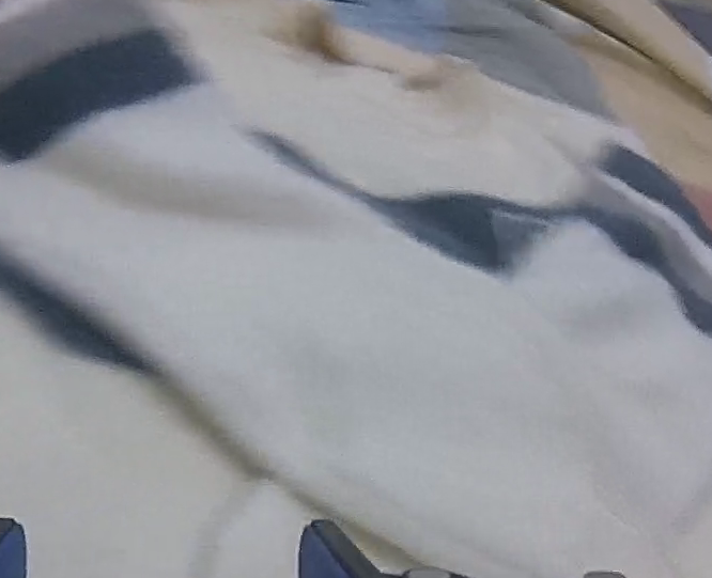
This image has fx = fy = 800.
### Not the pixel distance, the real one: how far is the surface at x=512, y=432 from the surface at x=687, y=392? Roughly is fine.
13 cm

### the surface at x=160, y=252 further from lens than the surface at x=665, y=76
nope

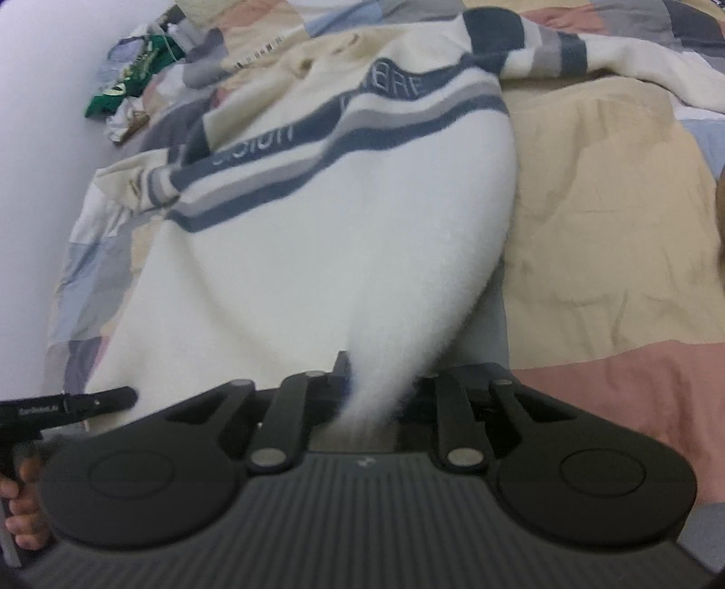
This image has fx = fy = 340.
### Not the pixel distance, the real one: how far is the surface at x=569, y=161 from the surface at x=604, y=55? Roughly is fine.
19 cm

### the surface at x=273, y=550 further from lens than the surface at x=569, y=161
nope

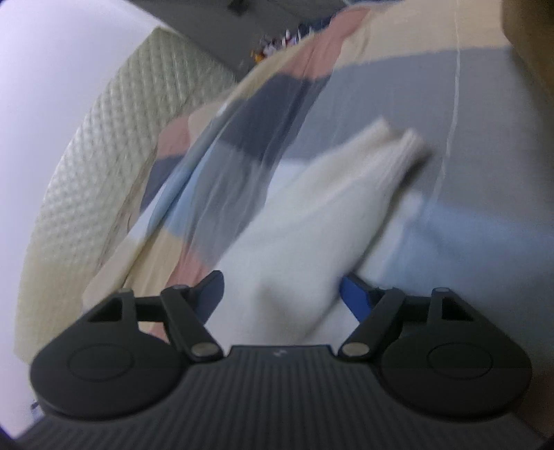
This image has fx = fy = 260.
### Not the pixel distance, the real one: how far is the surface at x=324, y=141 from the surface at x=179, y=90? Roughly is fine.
94 cm

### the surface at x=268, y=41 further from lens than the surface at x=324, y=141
yep

